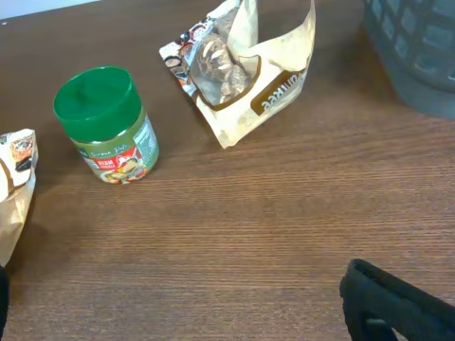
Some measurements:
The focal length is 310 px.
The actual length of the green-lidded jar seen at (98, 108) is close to 100 millimeters.
